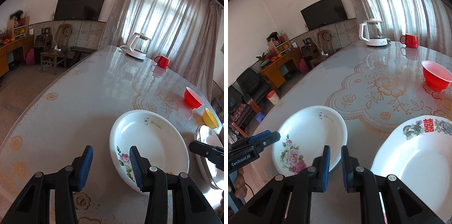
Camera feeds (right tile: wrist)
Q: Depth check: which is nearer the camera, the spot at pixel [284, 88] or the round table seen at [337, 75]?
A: The round table seen at [337, 75]
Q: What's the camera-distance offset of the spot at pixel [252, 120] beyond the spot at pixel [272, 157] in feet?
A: Approximately 5.8 feet
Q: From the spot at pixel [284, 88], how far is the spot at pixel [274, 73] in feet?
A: Approximately 1.5 feet
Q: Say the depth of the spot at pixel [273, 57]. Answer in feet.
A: Approximately 6.8 feet
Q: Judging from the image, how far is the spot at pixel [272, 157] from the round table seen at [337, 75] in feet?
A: Approximately 1.0 feet
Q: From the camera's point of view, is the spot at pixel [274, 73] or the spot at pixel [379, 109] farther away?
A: The spot at pixel [274, 73]
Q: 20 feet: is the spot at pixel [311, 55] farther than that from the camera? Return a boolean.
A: False
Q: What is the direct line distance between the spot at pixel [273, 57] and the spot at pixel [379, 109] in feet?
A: Approximately 9.7 feet
